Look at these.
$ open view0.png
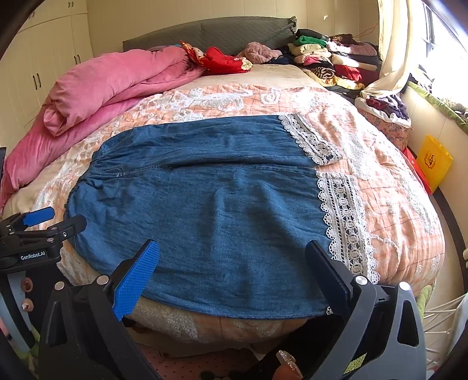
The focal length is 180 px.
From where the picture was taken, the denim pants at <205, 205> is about 23 cm away.
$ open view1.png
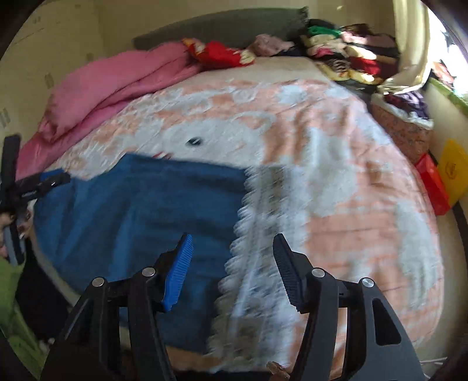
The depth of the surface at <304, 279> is 7 cm.
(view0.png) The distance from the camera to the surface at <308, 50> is 115 cm.
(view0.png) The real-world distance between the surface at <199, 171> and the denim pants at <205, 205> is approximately 6 cm.
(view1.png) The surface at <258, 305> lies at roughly 12 cm from the camera.
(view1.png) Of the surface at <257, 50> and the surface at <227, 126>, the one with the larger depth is the surface at <257, 50>.
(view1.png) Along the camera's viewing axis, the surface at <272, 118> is 34 cm out.
